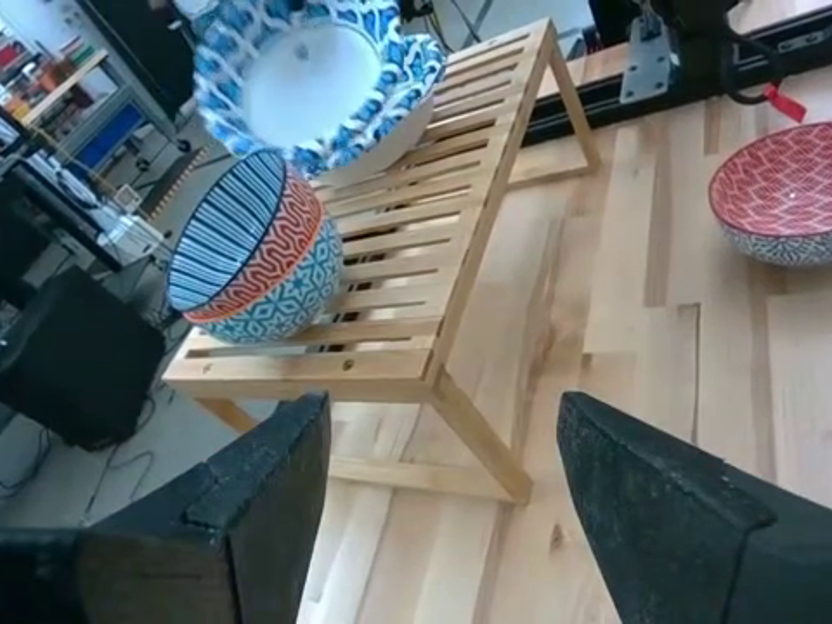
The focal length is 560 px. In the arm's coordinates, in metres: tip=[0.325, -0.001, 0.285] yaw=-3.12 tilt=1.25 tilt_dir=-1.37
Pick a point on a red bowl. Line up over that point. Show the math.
Red bowl: pixel (812, 189)
Where the gripper would land: below the image
Offset right in the image ≈ 0.213 m
Offset up in the image ≈ 0.306 m
Image right, in the arm's axes = (cos(yaw), sin(yaw)) = (cos(-3.12), sin(-3.12)) = (-1.000, -0.022)
Image up, in the arm's axes = (-sin(yaw), cos(yaw)) = (0.022, -1.000)
Move = offset right · image right + offset up · image up = 0.213 · (-1.000, -0.022) + 0.306 · (0.022, -1.000) = (-0.206, -0.311) m
Target = tip + move = (0.325, -0.001) + (-0.206, -0.311) = (0.119, -0.312) m
Distance to move = √((-0.206)² + (-0.311)²) = 0.373 m
Lined up to begin with (within 0.02 m)? 0.373 ≥ 0.02, so no
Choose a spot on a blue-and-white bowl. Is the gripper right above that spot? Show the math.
Blue-and-white bowl: pixel (314, 77)
Where the gripper would land: below the image
Offset right in the image ≈ -0.108 m
Offset up in the image ≈ 0.434 m
Image right, in the arm's axes = (cos(yaw), sin(yaw)) = (cos(-3.12), sin(-3.12)) = (-1.000, -0.022)
Image up, in the arm's axes = (-sin(yaw), cos(yaw)) = (0.022, -1.000)
Move = offset right · image right + offset up · image up = -0.108 · (-1.000, -0.022) + 0.434 · (0.022, -1.000) = (0.118, -0.432) m
Target = tip + move = (0.325, -0.001) + (0.118, -0.432) = (0.443, -0.433) m
Distance to move = √(0.118² + (-0.432)²) = 0.448 m
Lined up (within 0.02 m)? 0.448 ≥ 0.02, so no
